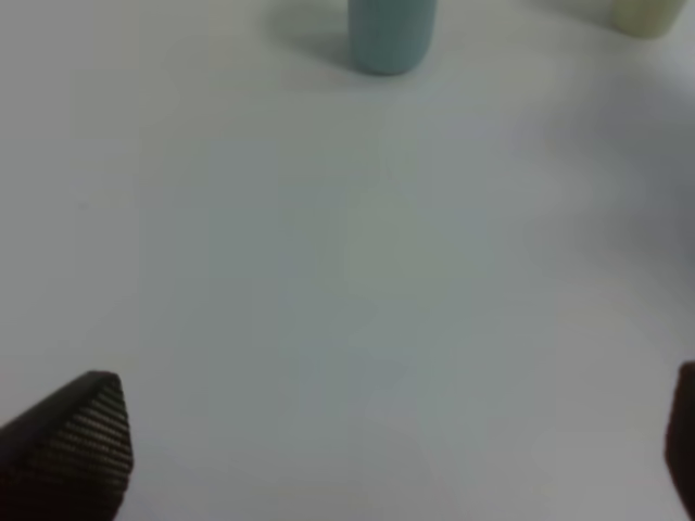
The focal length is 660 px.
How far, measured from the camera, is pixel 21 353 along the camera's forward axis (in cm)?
34.3

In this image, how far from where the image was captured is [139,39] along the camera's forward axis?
20.28 inches

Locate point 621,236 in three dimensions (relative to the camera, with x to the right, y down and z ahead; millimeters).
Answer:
(160, -12, 388)

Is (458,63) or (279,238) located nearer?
(279,238)

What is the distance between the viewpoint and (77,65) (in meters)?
0.495

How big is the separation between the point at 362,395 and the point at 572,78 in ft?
0.962

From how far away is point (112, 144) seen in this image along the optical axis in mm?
441

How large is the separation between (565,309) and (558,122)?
0.504 feet

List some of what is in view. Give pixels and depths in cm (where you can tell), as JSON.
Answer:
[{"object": "cream cup", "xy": [652, 12]}, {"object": "teal cup", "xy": [390, 33], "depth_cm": 44.2}]

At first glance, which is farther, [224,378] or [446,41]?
[446,41]

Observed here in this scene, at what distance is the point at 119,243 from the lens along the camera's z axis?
1.276 feet

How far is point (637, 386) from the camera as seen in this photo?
32.8 cm

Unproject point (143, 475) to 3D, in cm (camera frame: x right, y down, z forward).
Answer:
(-9.2, 9.9, 30.1)

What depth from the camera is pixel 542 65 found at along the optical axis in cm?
48.9

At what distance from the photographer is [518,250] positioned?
15.06 inches

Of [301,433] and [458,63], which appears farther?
[458,63]

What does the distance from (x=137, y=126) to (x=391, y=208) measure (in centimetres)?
18.7

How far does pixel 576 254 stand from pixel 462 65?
184 mm
